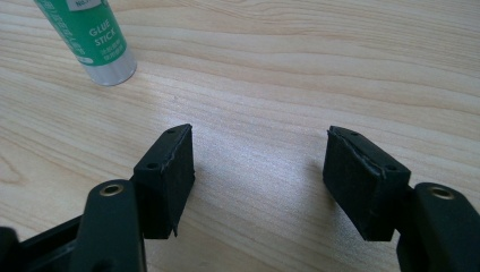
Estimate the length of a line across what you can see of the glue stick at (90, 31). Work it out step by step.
Real size ≈ 2.4 cm
Opposite edges: (70, 48), (113, 15)
Apparent size = √((113 − 70)² + (48 − 15)²) = 54 px
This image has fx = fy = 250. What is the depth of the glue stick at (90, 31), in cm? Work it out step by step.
Depth = focal length × real size ÷ apparent size = 250 × 2.4 ÷ 54 = 11.1 cm
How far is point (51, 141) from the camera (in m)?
0.114
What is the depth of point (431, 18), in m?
0.161
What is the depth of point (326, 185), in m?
0.102
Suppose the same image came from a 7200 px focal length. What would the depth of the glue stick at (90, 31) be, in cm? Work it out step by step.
Depth = focal length × real size ÷ apparent size = 7200 × 2.4 ÷ 54 = 320.0 cm
